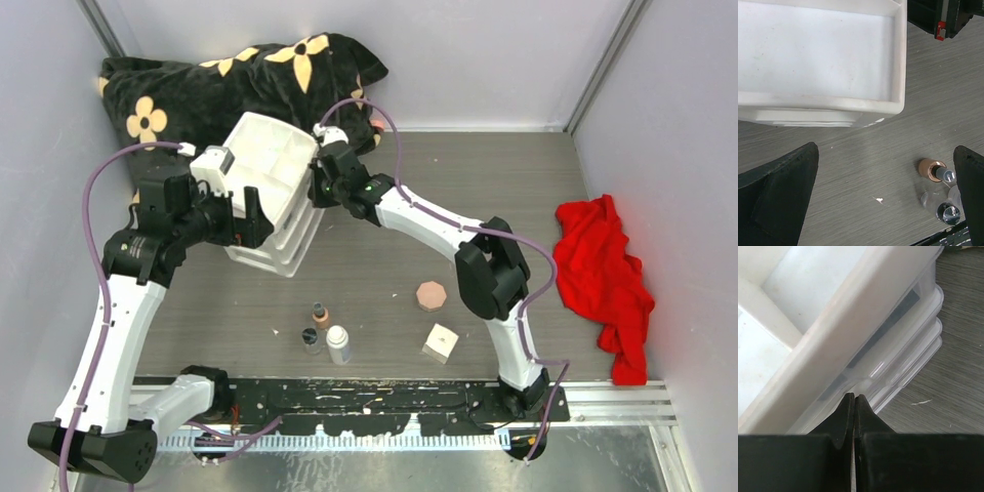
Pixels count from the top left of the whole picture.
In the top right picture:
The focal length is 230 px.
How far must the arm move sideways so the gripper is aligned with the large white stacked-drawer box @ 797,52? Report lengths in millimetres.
About 78 mm to the left.

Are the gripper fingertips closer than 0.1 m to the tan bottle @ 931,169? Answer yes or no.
no

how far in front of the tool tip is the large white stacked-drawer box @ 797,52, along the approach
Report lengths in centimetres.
Approx. 9.4 cm.

